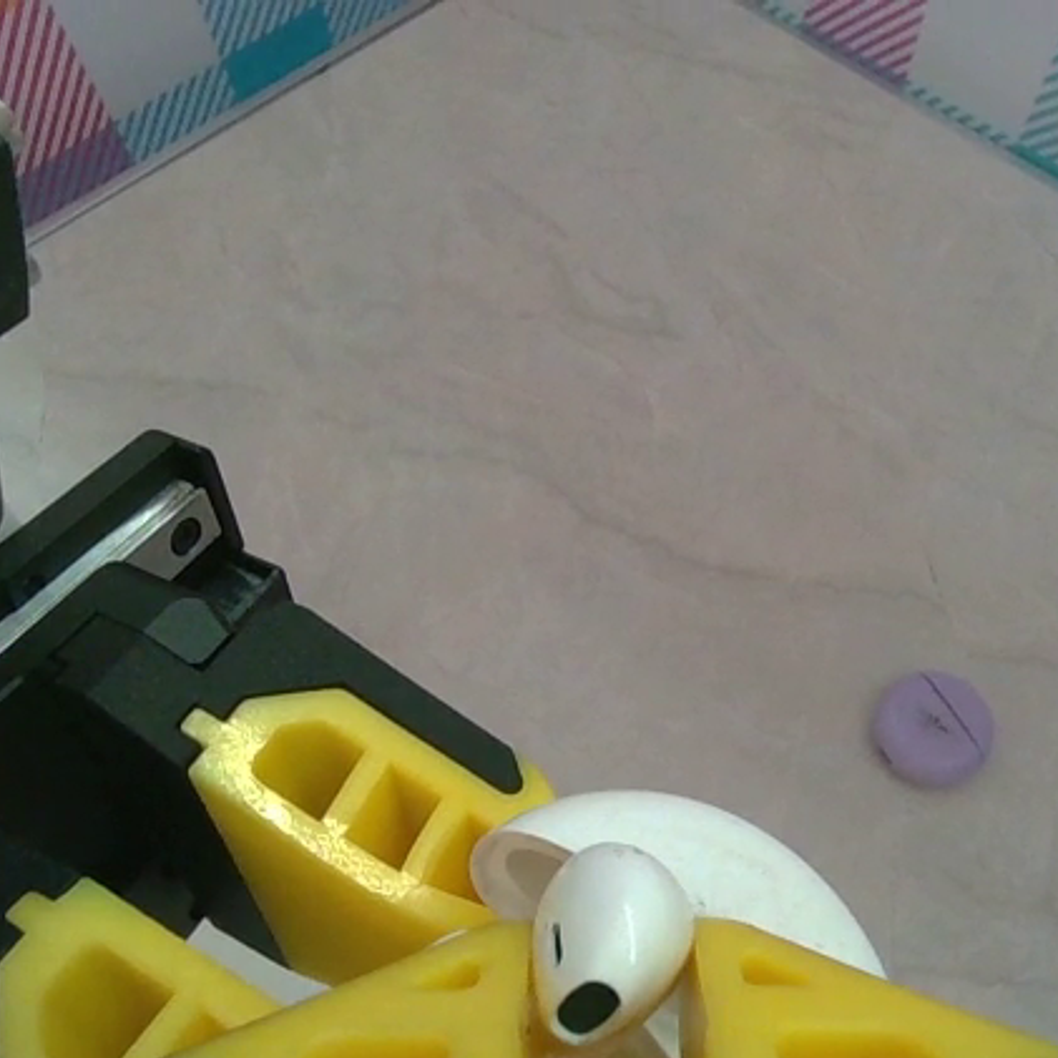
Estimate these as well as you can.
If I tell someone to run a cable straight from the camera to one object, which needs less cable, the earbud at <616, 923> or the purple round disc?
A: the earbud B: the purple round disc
A
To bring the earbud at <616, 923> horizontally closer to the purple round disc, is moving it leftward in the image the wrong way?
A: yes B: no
A
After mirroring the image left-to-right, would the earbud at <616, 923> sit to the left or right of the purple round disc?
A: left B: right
B
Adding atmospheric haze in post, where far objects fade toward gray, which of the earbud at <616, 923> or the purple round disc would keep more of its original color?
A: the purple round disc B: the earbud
B
